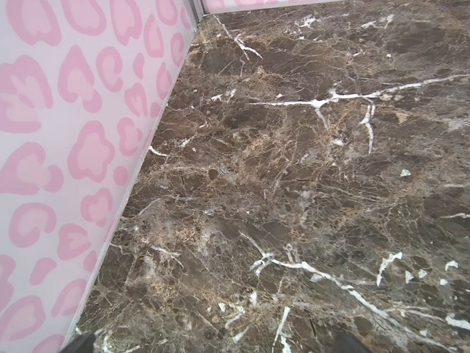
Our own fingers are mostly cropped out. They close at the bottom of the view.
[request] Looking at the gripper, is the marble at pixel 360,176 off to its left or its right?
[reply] right
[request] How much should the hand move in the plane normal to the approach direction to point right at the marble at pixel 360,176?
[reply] right by 7.1 inches; down by 0.9 inches
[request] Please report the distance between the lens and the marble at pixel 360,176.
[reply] 12.2 inches
